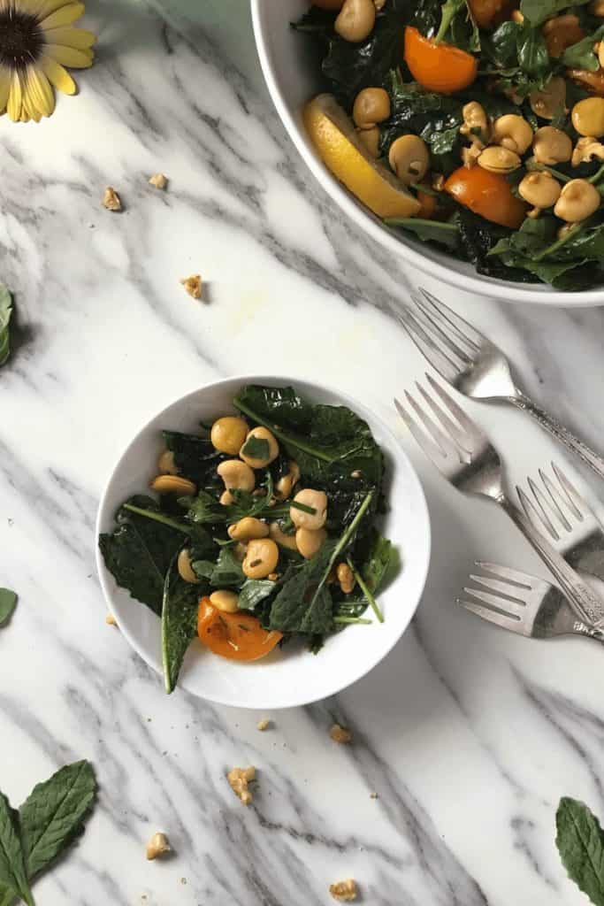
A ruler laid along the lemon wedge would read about 5.8 centimetres.
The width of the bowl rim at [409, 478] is 14.2 centimetres.
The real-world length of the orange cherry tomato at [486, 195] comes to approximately 3.3 centimetres.
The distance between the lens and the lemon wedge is 60.7 centimetres.
